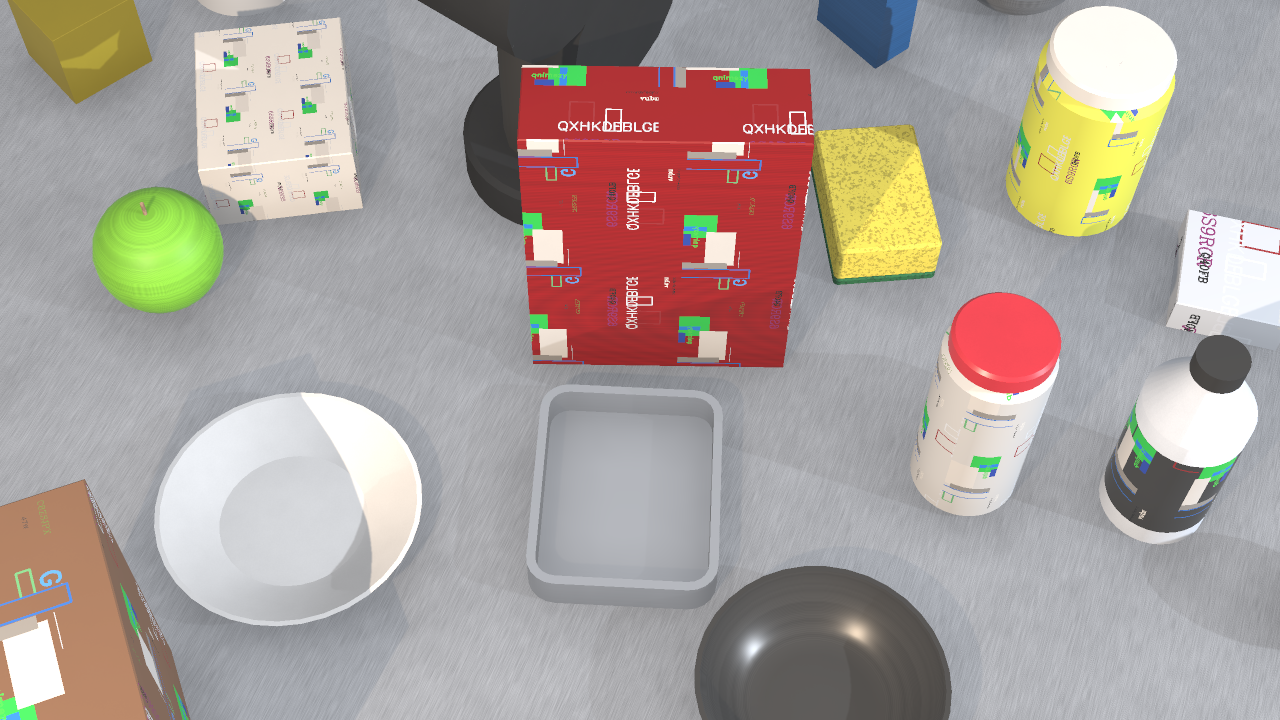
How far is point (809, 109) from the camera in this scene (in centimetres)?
96.9

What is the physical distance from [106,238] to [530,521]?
0.325m

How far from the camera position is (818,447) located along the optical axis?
110.5 centimetres

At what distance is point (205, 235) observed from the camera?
1120 millimetres

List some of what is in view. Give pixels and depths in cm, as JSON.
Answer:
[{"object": "tray", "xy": [626, 497], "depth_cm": 108.0}, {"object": "box", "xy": [276, 121], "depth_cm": 117.2}]

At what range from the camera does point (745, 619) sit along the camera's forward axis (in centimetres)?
101.6

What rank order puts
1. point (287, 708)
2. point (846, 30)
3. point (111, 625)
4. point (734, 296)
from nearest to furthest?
1. point (111, 625)
2. point (287, 708)
3. point (734, 296)
4. point (846, 30)

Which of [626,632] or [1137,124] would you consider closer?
[626,632]

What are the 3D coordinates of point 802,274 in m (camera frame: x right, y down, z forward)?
(0.108, -0.057, 1.179)

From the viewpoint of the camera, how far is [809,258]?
118.7 centimetres

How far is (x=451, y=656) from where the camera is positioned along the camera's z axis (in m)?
1.025

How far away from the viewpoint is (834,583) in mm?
1022

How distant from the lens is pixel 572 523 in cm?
107.0

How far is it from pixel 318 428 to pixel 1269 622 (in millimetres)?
583

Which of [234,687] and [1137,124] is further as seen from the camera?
[1137,124]

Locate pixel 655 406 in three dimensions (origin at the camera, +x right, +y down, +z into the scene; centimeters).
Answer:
(1.0, 2.9, 110.6)

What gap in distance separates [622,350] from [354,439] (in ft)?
0.580

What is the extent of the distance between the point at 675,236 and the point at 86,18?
1.551 feet
